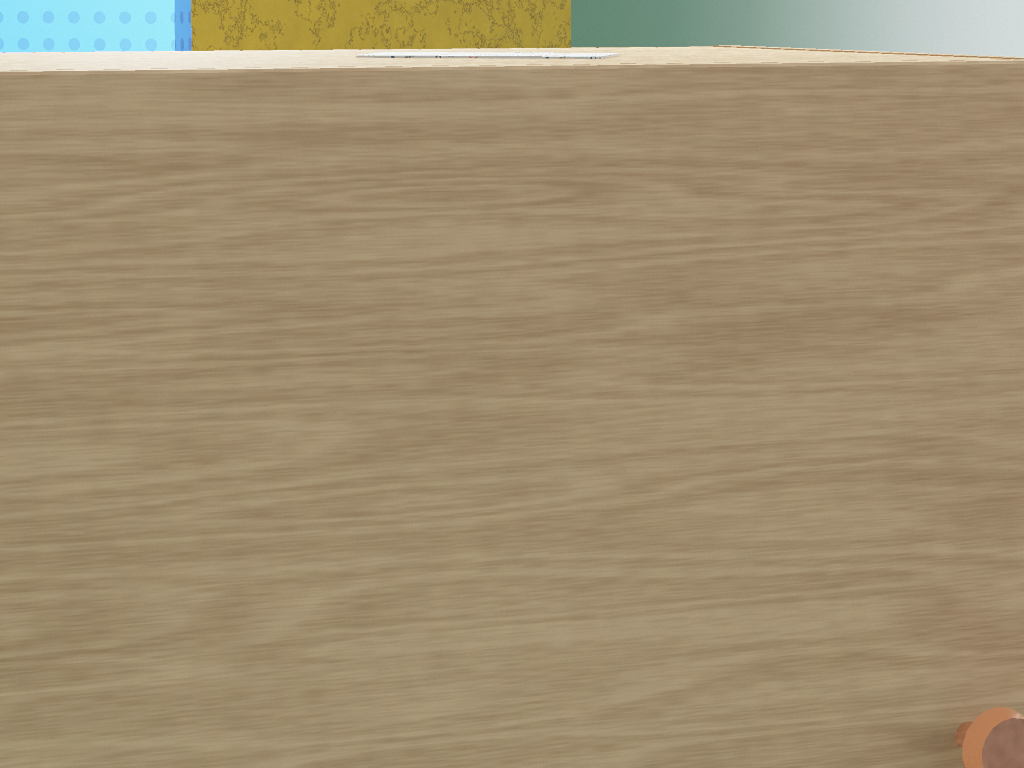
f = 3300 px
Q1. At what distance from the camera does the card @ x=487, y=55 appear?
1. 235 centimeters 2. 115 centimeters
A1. 2.

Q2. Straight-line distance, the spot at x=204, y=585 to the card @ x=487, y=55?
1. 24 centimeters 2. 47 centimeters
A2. 1.

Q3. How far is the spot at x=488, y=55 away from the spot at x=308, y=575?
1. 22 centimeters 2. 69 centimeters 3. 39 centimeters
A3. 1.

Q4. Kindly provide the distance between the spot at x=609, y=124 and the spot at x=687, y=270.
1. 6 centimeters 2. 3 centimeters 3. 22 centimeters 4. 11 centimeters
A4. 1.

